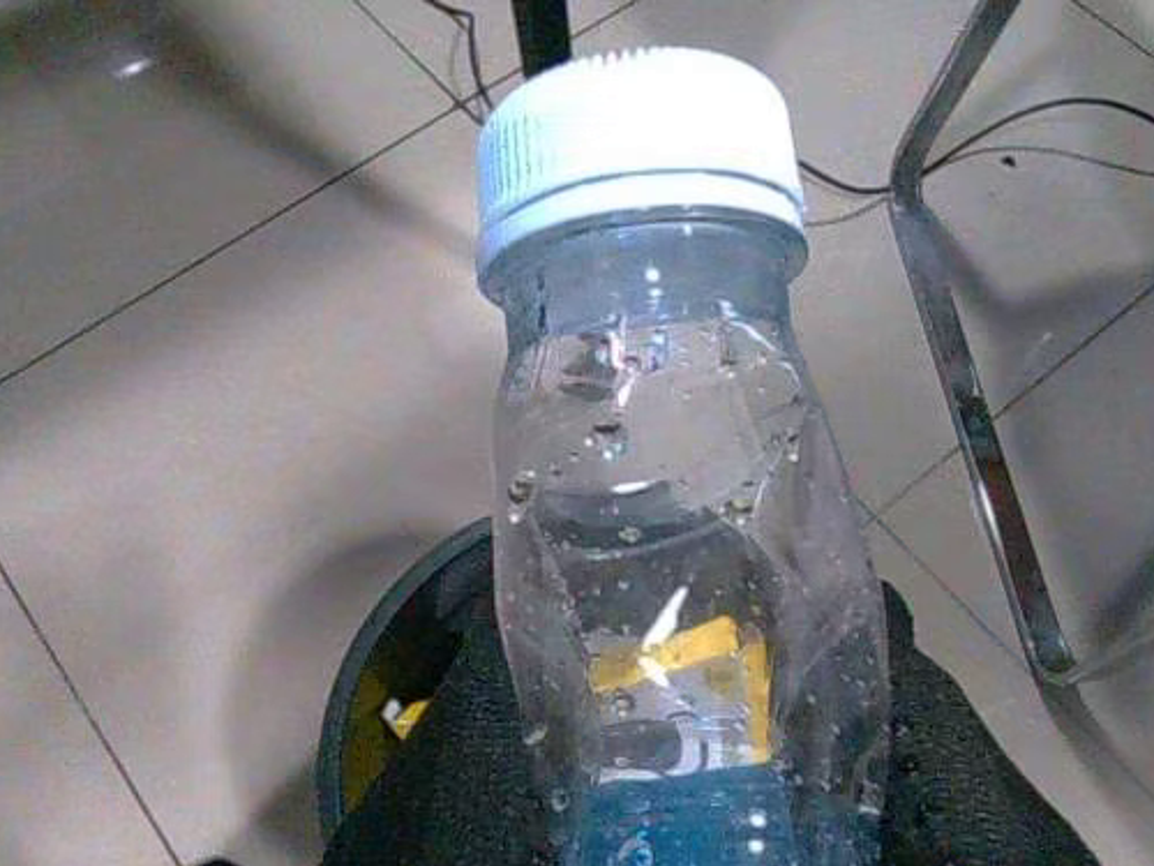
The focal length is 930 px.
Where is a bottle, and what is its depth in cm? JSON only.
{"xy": [682, 174], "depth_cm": 6.6}
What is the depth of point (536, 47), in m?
0.547
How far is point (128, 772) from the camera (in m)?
0.669
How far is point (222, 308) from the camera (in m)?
0.819
